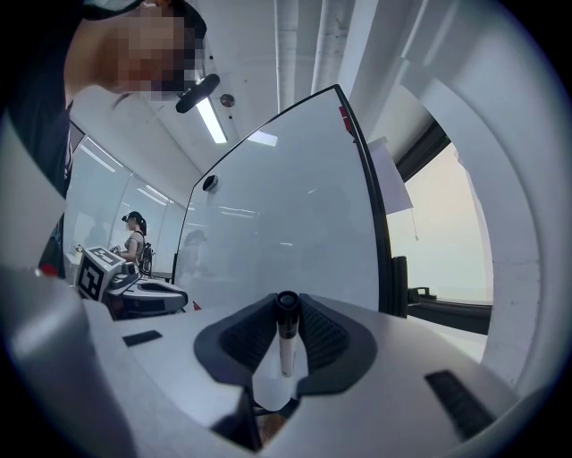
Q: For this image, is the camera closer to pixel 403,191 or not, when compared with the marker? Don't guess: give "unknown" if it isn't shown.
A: no
